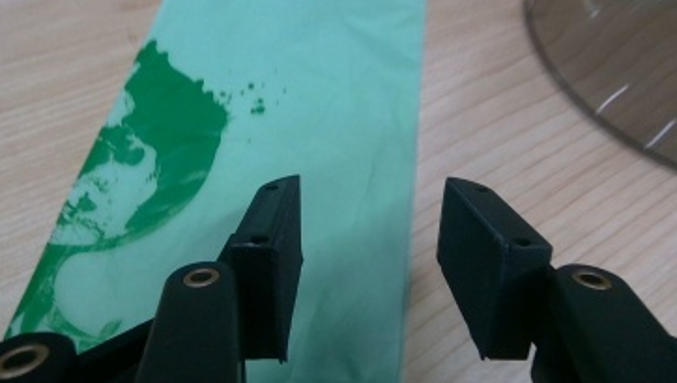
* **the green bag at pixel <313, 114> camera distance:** 0.140 metres
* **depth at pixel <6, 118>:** 0.135 metres
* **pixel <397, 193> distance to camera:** 0.128 metres
